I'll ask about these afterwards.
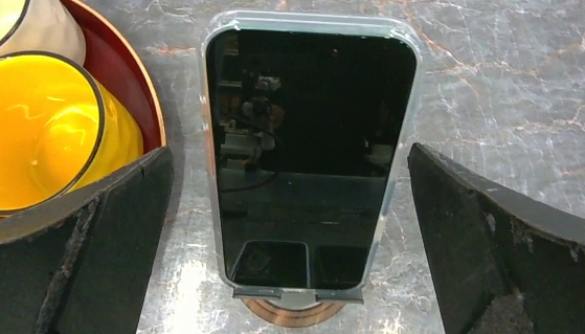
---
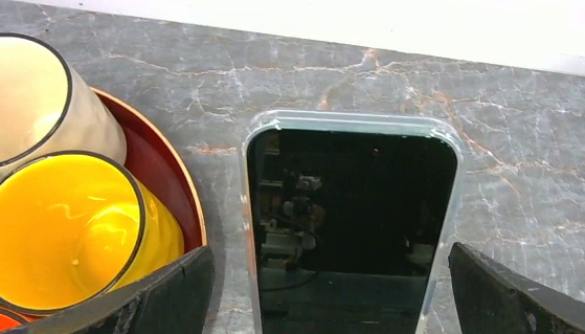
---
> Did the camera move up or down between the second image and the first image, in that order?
down
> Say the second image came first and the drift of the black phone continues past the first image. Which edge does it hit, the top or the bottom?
the top
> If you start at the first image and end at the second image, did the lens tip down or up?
up
